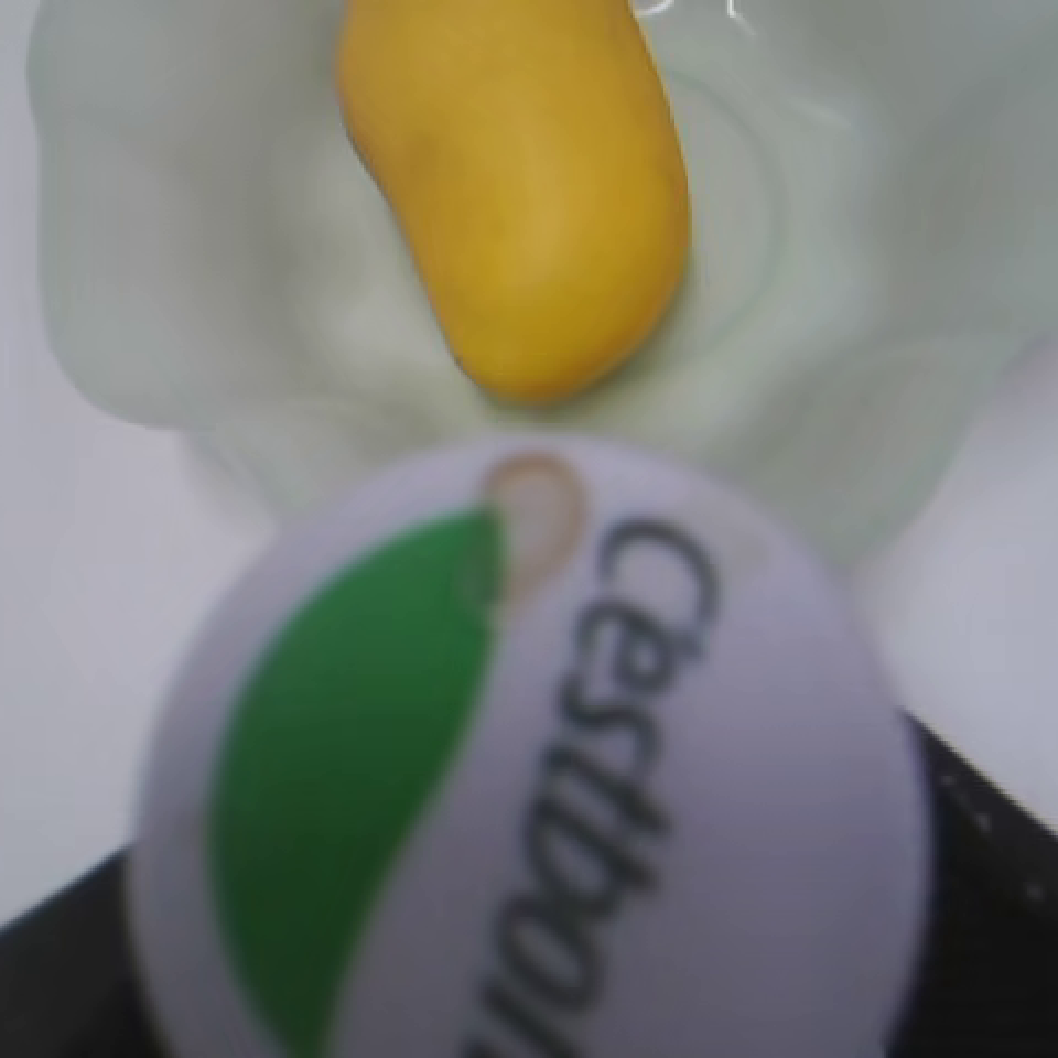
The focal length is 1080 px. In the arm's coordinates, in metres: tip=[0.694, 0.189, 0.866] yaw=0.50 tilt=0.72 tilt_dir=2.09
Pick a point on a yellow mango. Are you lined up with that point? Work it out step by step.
Yellow mango: pixel (512, 131)
Going straight down, the gripper lands at: (588, 821)
Error right in the image ≈ -0.013 m
Error up in the image ≈ 0.112 m
Image right, in the arm's axes = (cos(yaw), sin(yaw)) = (cos(0.50), sin(0.50)) = (0.878, 0.479)
Image up, in the arm's axes = (-sin(yaw), cos(yaw)) = (-0.479, 0.878)
Move = error right * image right + error up * image up = -0.013 * (0.878, 0.479) + 0.112 * (-0.479, 0.878) = (-0.065, 0.092) m
Goal = tip + move = (0.694, 0.189) + (-0.065, 0.092) = (0.629, 0.281) m
Length of the move = sqrt((-0.065)^2 + 0.092^2) = 0.113 m
Lined up (within 0.02 m)? 0.113 >= 0.02, so no
